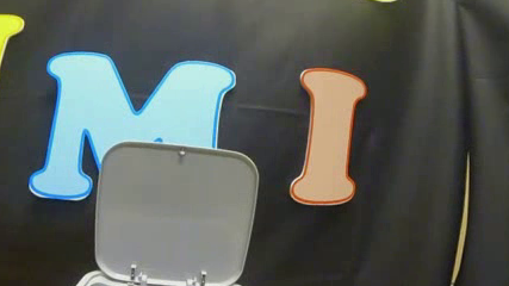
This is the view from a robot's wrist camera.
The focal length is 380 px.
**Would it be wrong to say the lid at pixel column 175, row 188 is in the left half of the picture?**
no

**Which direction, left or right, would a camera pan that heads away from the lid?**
right

